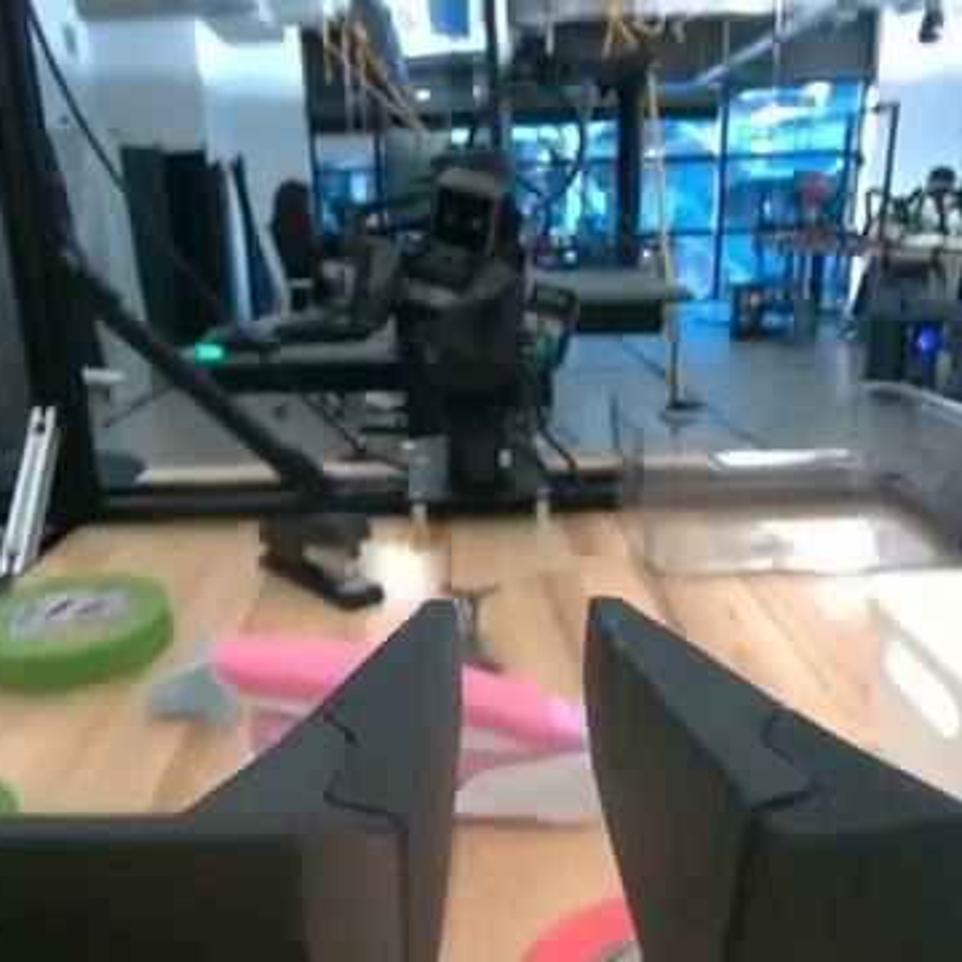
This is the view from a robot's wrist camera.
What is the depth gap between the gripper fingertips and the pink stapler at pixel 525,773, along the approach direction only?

208 mm.

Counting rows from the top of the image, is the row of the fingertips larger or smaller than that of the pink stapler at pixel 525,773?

Smaller.

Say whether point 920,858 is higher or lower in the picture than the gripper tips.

Lower.

